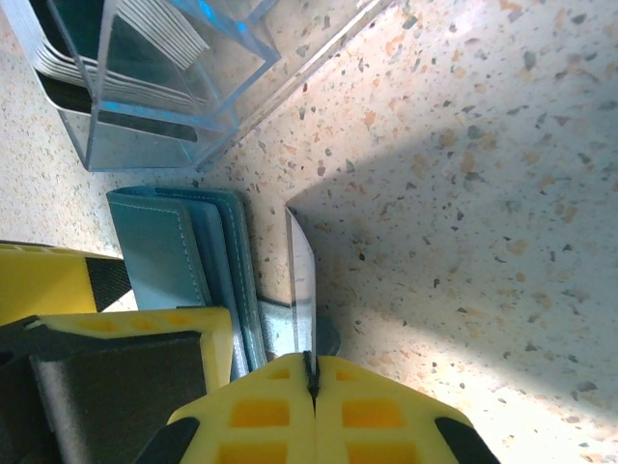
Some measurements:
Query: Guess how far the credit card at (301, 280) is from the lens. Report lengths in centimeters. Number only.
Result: 12.2
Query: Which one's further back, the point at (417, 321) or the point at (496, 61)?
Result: point at (417, 321)
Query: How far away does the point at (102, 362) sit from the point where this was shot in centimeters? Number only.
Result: 8.1
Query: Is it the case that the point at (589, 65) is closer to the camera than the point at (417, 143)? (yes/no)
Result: Yes
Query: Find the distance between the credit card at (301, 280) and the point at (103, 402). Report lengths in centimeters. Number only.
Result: 6.2
